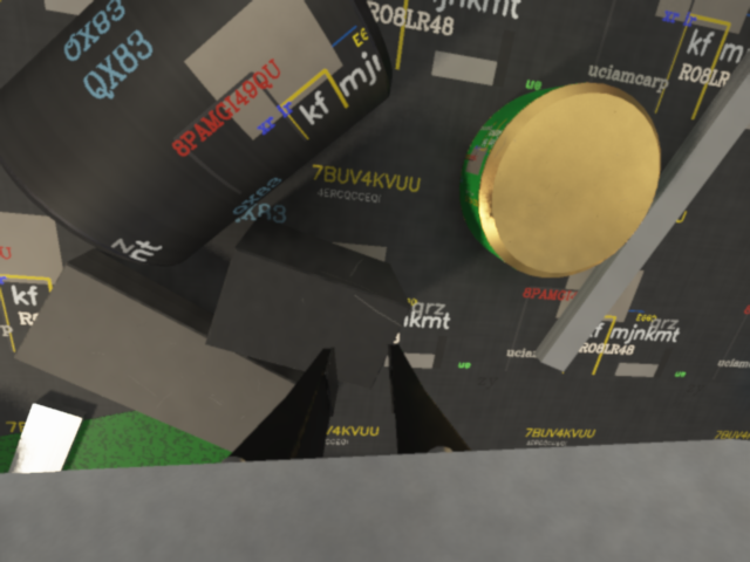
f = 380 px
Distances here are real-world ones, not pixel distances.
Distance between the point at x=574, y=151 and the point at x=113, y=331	220 mm
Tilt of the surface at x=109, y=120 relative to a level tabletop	8°
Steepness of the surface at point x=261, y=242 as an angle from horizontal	90°
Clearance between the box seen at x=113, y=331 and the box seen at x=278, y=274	18 mm
